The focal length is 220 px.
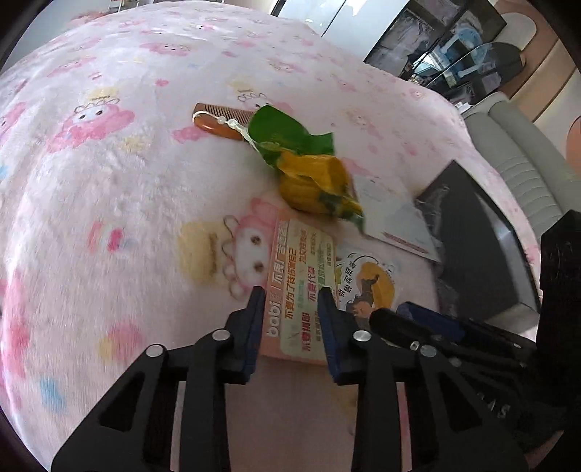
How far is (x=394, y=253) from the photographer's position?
8.18 inches

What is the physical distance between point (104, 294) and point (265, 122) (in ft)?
0.566

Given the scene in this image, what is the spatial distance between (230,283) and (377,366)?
0.091 metres

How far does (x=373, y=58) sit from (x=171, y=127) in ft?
6.418

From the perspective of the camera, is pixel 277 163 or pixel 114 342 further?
pixel 277 163

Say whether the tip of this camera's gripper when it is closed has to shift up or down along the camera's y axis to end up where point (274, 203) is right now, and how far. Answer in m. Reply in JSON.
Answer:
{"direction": "up", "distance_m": 0.060}

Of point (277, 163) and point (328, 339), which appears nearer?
point (328, 339)

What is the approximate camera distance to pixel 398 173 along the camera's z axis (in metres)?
0.323

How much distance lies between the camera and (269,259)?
0.478ft

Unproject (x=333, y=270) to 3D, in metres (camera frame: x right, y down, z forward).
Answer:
(0.032, 0.025, 0.161)

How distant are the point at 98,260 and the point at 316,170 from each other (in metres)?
0.156

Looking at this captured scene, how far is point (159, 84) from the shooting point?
6.69 inches

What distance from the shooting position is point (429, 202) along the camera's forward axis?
297mm

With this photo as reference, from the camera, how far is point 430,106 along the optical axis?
30.70 inches

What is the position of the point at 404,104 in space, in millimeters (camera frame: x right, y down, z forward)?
(481, -552, 722)

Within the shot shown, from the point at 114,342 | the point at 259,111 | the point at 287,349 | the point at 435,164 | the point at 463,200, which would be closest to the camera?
the point at 114,342

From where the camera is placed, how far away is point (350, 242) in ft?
0.615

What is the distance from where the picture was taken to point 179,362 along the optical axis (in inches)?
2.56

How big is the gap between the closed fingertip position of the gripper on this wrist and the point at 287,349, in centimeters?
3.3

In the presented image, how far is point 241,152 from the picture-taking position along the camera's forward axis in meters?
0.181

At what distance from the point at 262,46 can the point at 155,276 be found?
1.868 feet

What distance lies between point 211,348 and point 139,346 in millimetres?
48

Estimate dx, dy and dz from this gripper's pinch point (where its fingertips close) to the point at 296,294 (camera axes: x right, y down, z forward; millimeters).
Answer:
(4, 1, 5)

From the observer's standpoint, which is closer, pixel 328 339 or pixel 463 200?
pixel 328 339

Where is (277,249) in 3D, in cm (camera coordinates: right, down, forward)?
(-0.8, 0.8, 15.0)

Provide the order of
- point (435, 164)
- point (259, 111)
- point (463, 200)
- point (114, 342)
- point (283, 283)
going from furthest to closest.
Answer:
point (435, 164) → point (463, 200) → point (259, 111) → point (283, 283) → point (114, 342)

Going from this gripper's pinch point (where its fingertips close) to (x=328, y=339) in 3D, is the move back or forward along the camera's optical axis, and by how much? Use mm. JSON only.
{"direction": "back", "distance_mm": 46}
